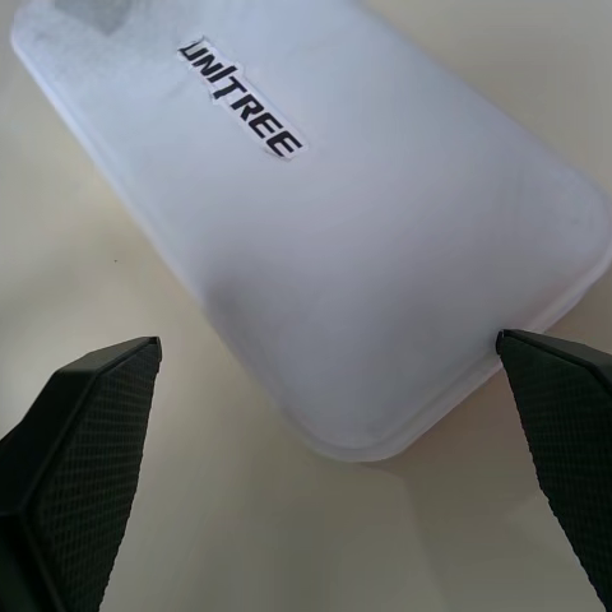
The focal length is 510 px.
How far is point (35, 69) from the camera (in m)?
0.169
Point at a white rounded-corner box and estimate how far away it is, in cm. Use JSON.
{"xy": [357, 217], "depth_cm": 11.3}
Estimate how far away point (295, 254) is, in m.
0.113
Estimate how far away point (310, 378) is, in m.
0.101
